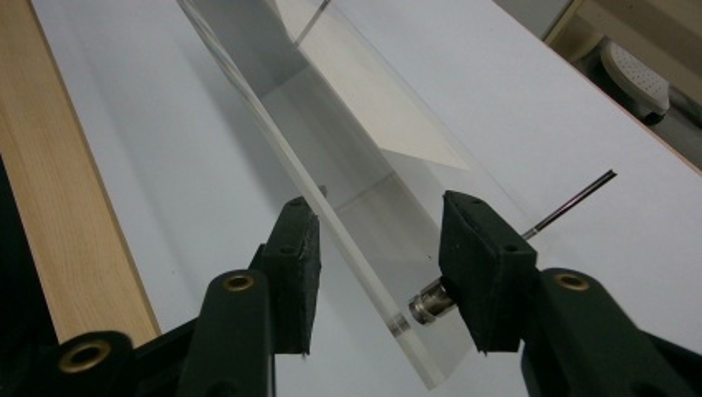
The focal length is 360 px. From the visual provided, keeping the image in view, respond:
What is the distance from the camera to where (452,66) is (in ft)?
1.242

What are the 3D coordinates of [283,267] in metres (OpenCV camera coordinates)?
(-0.013, 0.014, 0.073)

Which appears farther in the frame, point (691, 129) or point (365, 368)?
point (691, 129)

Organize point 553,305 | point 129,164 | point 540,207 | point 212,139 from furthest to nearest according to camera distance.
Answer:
point 540,207
point 212,139
point 129,164
point 553,305

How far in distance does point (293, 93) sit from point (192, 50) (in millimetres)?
94

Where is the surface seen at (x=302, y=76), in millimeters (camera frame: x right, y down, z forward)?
(-42, -107, 316)

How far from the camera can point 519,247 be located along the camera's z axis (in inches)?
2.87

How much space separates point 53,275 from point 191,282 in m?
0.078

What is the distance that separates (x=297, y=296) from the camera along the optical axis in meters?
0.074

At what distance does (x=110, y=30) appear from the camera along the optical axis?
298 mm

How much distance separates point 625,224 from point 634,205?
0.099 feet

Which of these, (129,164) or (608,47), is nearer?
(129,164)

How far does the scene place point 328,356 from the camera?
0.200m

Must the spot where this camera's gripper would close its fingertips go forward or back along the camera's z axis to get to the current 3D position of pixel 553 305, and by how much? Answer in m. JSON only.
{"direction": "back", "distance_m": 0.050}

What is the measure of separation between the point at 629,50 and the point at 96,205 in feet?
4.996

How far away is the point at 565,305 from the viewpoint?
0.202 ft

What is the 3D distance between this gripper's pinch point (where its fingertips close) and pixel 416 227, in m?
0.155

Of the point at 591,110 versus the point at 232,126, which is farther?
the point at 591,110

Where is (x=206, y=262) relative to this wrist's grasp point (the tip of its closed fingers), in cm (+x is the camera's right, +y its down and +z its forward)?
(-9.4, 3.2, 10.1)

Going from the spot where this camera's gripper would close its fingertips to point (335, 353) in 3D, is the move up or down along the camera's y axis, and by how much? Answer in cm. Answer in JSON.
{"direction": "down", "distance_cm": 8.0}

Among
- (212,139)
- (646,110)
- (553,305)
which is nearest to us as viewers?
(553,305)

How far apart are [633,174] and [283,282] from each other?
15.77 inches

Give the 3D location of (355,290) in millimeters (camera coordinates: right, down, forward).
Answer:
(3, 57, 224)

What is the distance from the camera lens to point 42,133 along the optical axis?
245 mm

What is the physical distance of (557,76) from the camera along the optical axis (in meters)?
0.415

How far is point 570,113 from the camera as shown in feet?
1.247

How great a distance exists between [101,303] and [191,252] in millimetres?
54
